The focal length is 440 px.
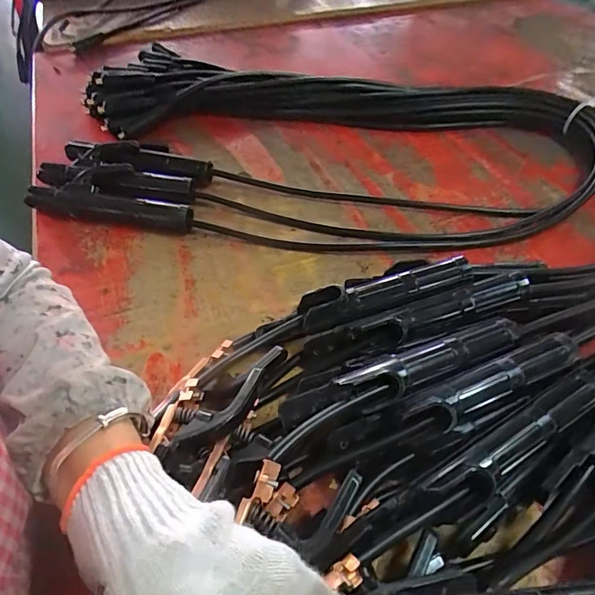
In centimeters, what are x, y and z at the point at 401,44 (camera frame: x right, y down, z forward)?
(20.0, -48.4, 84.0)

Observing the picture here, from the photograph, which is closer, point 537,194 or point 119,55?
point 537,194

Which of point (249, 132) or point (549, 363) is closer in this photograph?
point (549, 363)

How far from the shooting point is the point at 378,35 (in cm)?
90.6

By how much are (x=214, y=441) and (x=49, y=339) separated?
118mm

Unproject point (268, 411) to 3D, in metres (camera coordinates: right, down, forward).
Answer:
(-0.023, 0.092, 0.351)

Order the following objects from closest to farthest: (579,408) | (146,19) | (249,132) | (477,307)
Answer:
(579,408) < (477,307) < (249,132) < (146,19)

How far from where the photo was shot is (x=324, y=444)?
308 millimetres

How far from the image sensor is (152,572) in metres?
0.159

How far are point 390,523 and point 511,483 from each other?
3.32 inches

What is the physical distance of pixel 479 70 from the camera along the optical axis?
78.1 cm

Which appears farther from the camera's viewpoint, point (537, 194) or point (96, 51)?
point (96, 51)

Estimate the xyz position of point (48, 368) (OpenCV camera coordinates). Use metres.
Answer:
(-0.140, 0.040, 0.246)

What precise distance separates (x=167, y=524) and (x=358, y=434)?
6.32 inches

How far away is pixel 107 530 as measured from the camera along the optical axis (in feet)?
0.566

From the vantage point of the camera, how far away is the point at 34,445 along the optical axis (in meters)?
0.216

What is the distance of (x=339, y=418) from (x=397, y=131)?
48.9cm

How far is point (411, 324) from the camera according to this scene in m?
0.361

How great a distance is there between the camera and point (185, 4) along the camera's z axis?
0.872m

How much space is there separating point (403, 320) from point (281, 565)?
0.219m

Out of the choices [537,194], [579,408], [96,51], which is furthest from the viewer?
[96,51]

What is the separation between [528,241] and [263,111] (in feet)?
1.359

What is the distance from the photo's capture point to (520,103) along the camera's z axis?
592 millimetres
